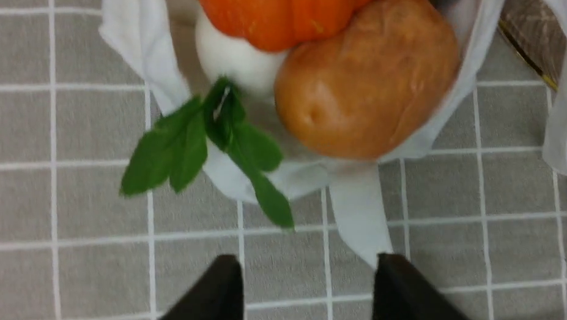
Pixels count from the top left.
1. What's the distance from my viewpoint to the white round vegetable? (Unit: mm) A rough figure will do.
239 millimetres.
